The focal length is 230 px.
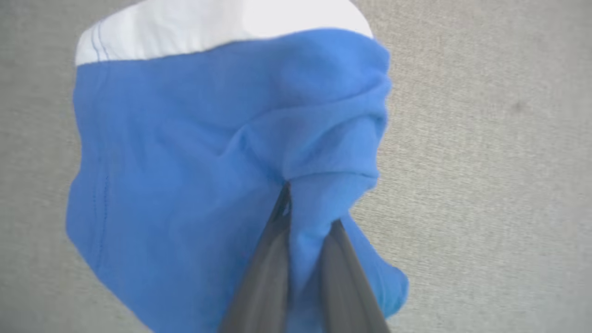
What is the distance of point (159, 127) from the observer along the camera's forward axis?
0.137m

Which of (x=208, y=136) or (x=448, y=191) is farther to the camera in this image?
(x=448, y=191)

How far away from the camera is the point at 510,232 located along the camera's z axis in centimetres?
16.6

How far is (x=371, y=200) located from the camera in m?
0.158

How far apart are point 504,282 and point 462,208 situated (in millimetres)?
67

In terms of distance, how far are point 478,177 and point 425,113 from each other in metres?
0.062

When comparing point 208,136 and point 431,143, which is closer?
point 208,136

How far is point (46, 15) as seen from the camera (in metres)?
0.155

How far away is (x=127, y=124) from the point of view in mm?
138

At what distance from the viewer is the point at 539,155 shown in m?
0.172

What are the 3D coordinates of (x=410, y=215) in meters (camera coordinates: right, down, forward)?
(0.081, 0.035, 0.160)

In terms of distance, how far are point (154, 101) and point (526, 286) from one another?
29.5 cm

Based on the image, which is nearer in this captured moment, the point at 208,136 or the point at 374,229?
the point at 208,136

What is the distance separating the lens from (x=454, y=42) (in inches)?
6.77

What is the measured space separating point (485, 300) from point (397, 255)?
7.9 cm

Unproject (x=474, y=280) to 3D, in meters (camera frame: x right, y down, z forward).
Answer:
(0.130, 0.083, 0.162)

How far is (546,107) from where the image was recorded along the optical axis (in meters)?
0.176

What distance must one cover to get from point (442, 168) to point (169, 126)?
0.185 metres

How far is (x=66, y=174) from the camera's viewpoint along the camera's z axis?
151mm

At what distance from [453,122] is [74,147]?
269 millimetres

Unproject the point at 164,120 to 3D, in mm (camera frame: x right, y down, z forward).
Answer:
(-79, -27, 137)
